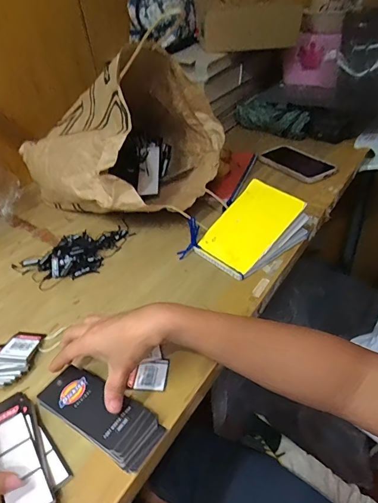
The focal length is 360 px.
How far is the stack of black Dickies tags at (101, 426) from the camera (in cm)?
36.1
